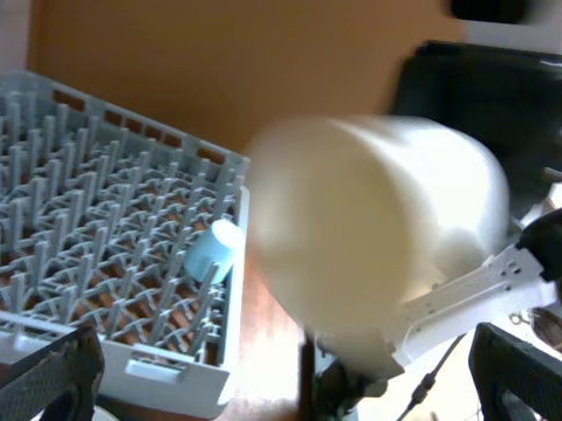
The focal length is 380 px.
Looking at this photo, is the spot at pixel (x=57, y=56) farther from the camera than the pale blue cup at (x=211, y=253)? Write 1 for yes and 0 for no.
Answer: 1
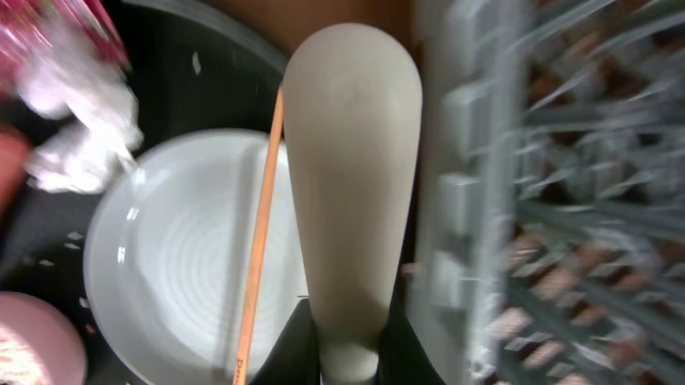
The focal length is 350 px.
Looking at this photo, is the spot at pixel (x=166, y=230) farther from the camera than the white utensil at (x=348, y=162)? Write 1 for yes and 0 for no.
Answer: 1
